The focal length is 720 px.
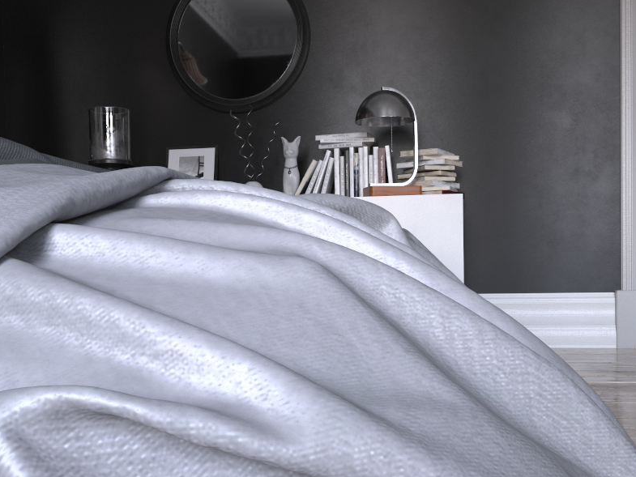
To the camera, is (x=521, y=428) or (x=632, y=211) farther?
(x=632, y=211)

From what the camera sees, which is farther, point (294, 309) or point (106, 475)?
point (294, 309)

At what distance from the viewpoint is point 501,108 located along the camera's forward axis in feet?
14.3

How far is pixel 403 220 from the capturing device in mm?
3766

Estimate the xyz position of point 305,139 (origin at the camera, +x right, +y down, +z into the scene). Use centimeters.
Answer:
(-8, -61, 451)

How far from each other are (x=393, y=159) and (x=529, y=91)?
0.89 meters

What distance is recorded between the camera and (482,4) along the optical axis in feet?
14.3

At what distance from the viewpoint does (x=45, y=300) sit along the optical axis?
554mm

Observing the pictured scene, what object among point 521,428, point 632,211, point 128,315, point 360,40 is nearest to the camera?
point 128,315

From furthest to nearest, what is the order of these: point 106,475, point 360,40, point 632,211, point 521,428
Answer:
point 360,40 > point 632,211 > point 521,428 > point 106,475

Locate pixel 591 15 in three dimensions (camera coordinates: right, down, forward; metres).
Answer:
(1.59, -1.29, 4.28)

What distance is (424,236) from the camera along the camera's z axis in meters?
3.75

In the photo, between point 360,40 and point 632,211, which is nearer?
point 632,211

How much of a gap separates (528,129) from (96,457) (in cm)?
419

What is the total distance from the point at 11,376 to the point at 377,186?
3.34 metres

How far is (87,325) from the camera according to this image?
538 mm

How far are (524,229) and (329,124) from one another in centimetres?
135

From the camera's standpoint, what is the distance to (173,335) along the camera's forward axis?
0.51 metres

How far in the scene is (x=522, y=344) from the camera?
72cm

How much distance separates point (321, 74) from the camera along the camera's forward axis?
14.8 feet

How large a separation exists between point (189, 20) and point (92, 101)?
820 millimetres

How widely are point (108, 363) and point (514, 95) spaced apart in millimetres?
4141

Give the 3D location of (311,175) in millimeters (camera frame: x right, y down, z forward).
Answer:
(-38, -363, 4168)
